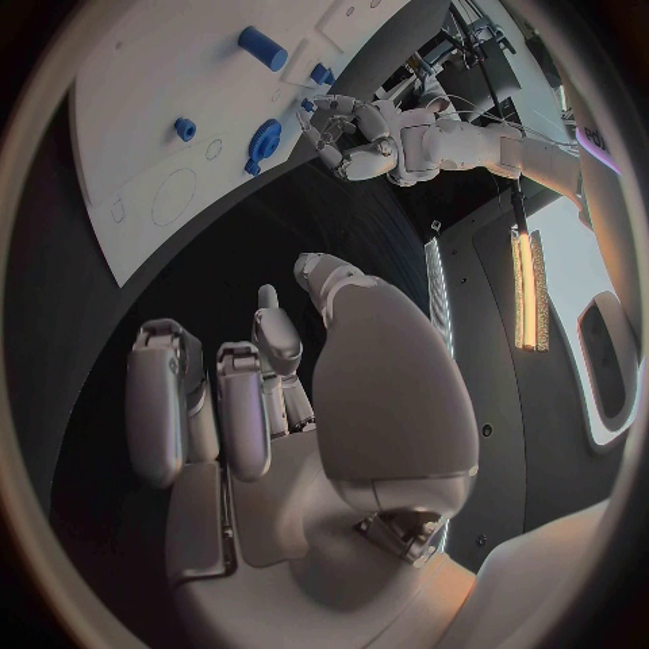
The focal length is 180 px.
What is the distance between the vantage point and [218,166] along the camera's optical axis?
7.05 inches

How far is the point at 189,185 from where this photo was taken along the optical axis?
15.7 cm

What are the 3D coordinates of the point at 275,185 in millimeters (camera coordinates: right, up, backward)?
(-120, 299, -430)

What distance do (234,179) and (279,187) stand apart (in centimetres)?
23.9

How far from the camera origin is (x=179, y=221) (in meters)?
0.182

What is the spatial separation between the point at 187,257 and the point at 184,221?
0.079 metres

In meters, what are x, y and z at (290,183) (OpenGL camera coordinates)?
(-0.089, 0.339, -0.481)

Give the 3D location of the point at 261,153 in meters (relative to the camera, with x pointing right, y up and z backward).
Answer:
(-0.087, 0.206, -0.220)

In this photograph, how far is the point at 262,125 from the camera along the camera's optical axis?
18.8cm

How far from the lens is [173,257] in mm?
236

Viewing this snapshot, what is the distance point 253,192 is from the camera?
0.372 m

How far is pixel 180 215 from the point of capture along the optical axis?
0.178 meters

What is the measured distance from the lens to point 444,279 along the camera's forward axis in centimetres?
221.4

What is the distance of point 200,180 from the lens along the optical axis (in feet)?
0.551

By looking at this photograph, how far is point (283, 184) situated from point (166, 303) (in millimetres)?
396
